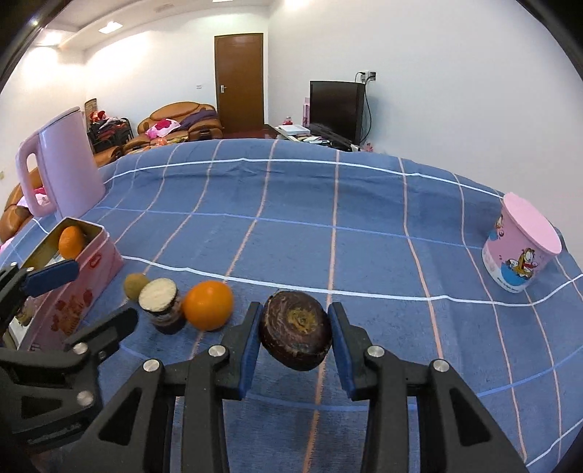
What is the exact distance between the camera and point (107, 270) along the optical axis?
172 mm

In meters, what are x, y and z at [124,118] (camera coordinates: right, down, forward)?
(-2.957, -2.164, 2.718)

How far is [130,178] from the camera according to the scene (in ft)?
1.093

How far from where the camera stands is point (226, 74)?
3134 millimetres

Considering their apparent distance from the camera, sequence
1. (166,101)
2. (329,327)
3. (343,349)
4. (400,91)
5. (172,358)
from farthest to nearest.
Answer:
(166,101) → (400,91) → (172,358) → (329,327) → (343,349)

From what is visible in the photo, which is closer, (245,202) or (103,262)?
(103,262)

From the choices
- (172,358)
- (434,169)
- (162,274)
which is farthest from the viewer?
(434,169)

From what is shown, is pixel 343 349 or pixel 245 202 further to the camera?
pixel 245 202

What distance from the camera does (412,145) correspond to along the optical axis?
3.506ft

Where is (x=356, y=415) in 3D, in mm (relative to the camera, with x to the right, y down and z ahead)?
(38, 105, 97)

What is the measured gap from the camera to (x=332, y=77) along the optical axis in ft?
5.323

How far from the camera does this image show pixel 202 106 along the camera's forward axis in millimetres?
3083

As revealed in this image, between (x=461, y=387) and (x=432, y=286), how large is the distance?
151 millimetres

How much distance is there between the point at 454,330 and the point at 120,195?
512 mm

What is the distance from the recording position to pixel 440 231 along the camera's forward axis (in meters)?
0.237

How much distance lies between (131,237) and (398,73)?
1.485 m

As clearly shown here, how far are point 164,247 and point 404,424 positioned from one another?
248mm

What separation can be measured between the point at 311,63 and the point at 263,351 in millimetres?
2629

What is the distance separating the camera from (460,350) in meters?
0.120

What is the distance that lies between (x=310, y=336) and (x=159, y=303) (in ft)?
0.352

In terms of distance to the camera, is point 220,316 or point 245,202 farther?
point 245,202

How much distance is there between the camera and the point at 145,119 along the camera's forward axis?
9.151ft

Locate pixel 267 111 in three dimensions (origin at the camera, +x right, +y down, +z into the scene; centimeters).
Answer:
(-47.2, -242.8, 382.6)
